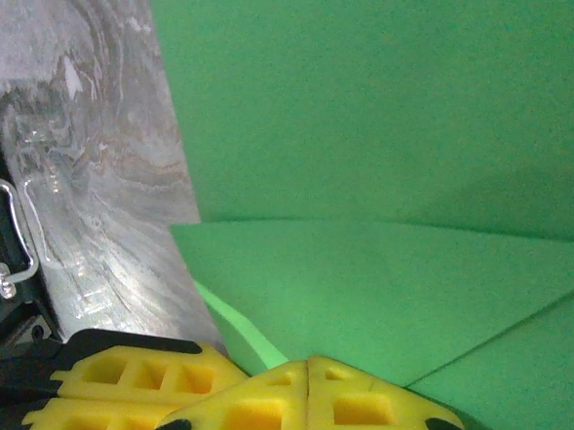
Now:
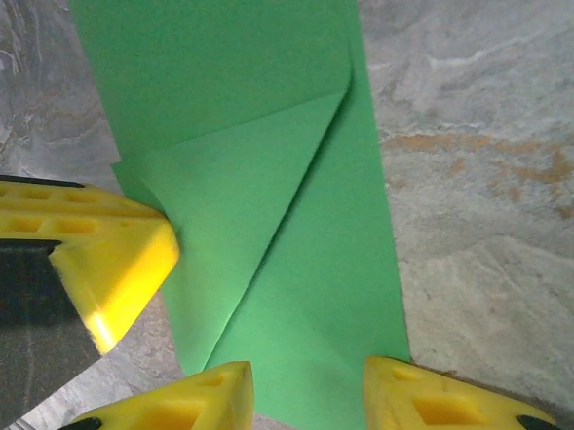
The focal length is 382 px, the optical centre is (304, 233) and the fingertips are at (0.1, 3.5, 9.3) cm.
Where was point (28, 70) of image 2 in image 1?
[107, 101]
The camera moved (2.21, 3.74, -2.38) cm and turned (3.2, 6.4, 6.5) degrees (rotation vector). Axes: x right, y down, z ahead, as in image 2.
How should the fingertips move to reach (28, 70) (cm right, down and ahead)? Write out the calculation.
Same point in image 1: (107, 101)
Lens distortion: small
Without the rotation = (107, 101) rotated by (-3.2, -6.4, -6.5) degrees = (40, 143)
Parallax in y = 143 - 70 = 73 px
Pixels from centre = 143 - 233 = -90 px
Depth = (focal length * move down - pixels from centre * move ahead) / parallax = (382 * 3.74 - (-90) * (-2.38)) / 73 = (1428.68 - 214.2) / 73 = 1214.48 / 73 = 16.6 cm
Right of the camera ≈ -12.1 cm
Down from the camera ≈ -7.3 cm
Offset = (right, down, depth) - fingertips = (-12.1, -7.3, 16.6) - (0.1, 3.5, 9.3) = (-12.2, -10.8, 7.3) cm
Between the fingers? no
